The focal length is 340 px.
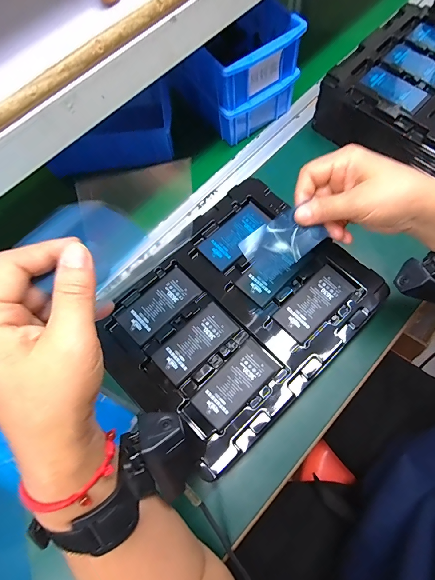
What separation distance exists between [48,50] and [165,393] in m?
0.311

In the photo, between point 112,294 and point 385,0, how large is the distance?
2.981 feet

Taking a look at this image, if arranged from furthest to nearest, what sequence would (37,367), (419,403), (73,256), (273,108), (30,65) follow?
(273,108)
(419,403)
(30,65)
(73,256)
(37,367)

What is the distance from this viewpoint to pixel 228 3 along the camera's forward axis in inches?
13.94

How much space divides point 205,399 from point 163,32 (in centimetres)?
33.8

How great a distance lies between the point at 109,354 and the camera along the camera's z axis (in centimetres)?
35.3

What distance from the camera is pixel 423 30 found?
49.0 centimetres

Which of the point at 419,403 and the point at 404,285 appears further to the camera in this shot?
the point at 419,403

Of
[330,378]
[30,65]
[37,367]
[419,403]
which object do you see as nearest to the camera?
[37,367]

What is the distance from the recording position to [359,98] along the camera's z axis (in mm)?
447

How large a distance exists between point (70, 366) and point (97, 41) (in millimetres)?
262

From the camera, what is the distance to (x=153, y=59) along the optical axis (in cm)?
32.9

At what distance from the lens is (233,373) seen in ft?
1.103

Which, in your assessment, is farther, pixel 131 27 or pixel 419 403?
pixel 419 403

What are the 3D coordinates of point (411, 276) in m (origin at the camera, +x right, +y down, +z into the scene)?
(0.189, -0.012, 0.317)

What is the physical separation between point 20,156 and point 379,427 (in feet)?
1.724

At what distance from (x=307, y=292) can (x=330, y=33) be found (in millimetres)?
889

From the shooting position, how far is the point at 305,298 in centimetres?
35.9

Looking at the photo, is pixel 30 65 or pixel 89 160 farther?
pixel 89 160

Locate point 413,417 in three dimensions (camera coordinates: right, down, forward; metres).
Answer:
(0.283, 0.185, 0.455)

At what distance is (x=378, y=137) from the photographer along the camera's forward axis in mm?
457

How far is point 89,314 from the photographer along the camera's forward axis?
18.2 cm

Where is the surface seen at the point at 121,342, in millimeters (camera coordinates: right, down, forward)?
(-99, 58, 359)
